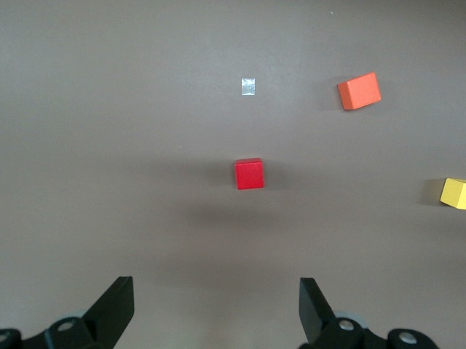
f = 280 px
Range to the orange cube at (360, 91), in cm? ~47.5 centimeters
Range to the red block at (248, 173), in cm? ~51.7 centimeters
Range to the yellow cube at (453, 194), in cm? ~53.3 centimeters
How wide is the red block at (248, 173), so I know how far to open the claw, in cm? ~5.2 centimeters
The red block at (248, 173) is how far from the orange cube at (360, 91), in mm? ~236 millimeters
